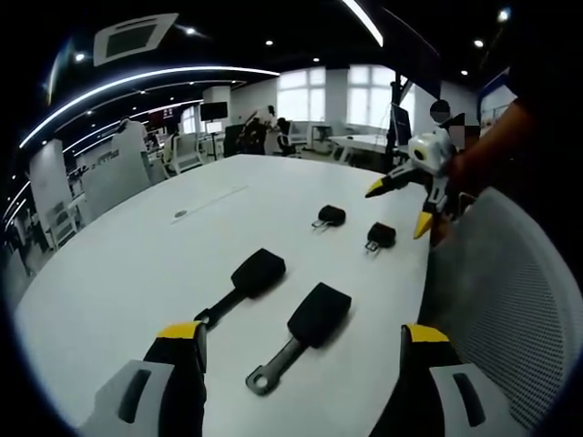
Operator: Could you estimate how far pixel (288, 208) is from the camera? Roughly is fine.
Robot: Its depth is about 46 cm.
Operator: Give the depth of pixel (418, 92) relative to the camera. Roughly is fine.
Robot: About 259 cm.
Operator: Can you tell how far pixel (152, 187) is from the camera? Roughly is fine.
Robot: Estimated at 69 cm.
